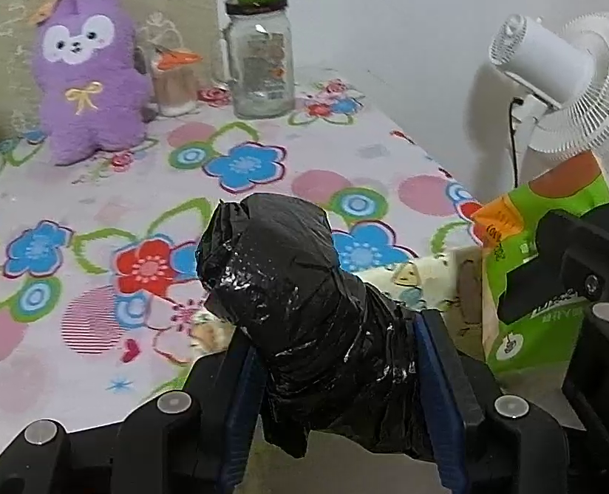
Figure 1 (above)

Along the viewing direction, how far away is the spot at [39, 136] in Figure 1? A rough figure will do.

The depth is 0.54 metres.

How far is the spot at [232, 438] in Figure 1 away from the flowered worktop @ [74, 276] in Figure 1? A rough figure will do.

Best guess: 0.31 metres.

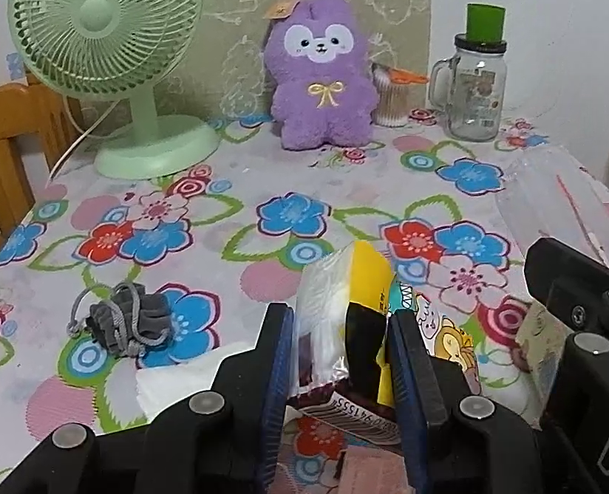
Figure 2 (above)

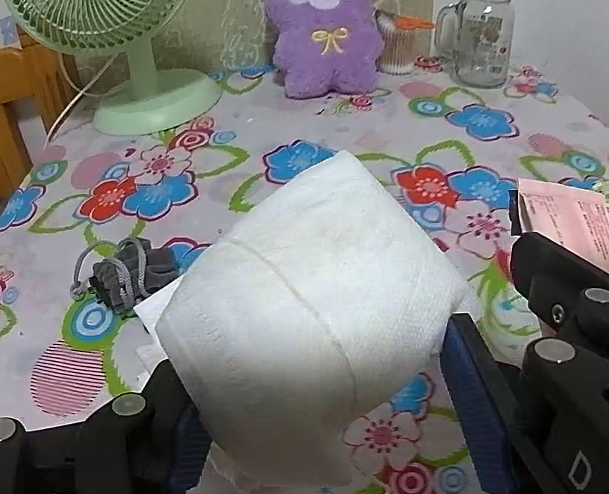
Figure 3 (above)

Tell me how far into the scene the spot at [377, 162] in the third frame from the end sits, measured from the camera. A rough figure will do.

I'd say 0.44 metres.

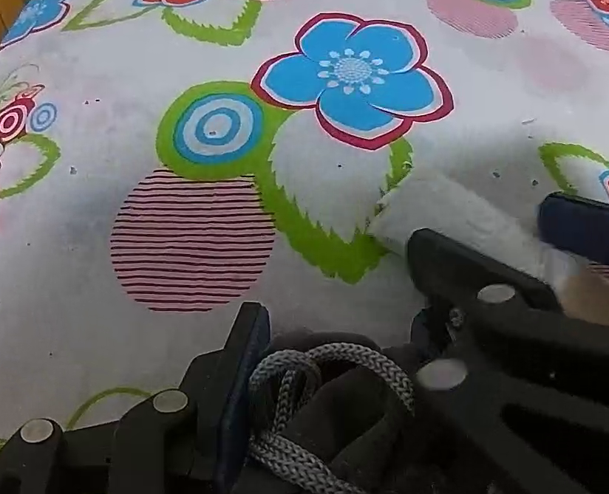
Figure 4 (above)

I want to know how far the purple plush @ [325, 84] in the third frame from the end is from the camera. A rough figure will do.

It's about 0.54 metres away.

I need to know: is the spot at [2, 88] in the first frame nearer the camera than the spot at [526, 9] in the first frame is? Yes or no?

yes

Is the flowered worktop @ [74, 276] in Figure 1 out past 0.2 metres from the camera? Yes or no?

yes

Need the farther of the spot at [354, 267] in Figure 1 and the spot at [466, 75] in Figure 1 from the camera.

the spot at [466, 75] in Figure 1

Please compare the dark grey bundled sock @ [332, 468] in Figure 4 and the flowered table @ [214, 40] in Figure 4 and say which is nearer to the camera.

I'd say the dark grey bundled sock.

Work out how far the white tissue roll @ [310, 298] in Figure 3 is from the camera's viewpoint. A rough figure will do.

Roughly 0.10 metres from the viewpoint.

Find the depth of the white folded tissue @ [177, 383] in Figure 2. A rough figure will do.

Approximately 0.24 metres.

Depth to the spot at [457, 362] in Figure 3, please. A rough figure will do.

Depth: 0.10 metres.

